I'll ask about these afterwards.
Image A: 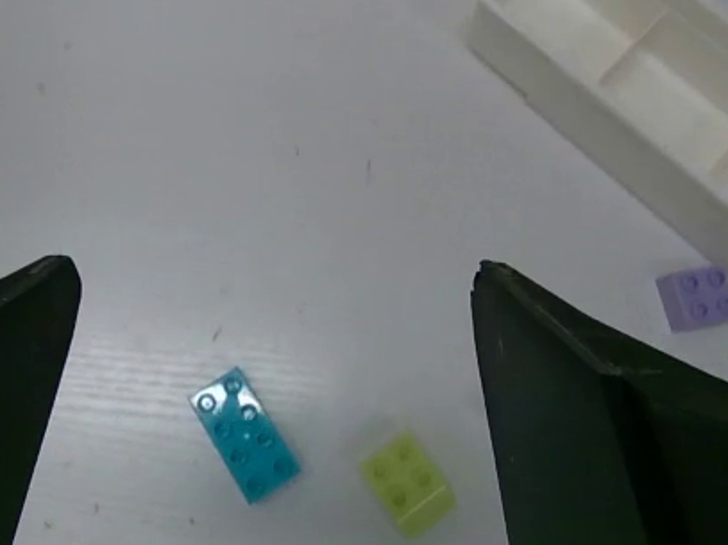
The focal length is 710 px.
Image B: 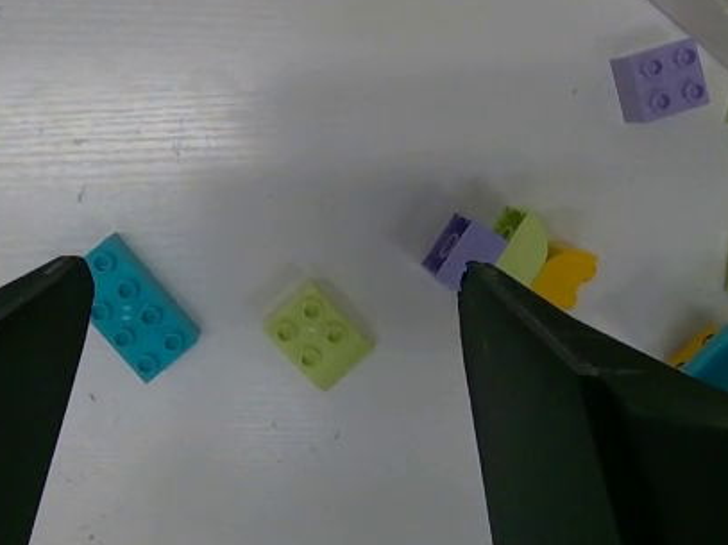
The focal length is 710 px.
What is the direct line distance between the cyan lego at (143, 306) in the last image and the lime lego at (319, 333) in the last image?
The distance is about 8.1 cm.

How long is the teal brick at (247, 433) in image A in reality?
I make the teal brick at (247, 433) in image A about 6.3 cm.

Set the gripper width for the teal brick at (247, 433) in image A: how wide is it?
That'd be about 3.2 cm.

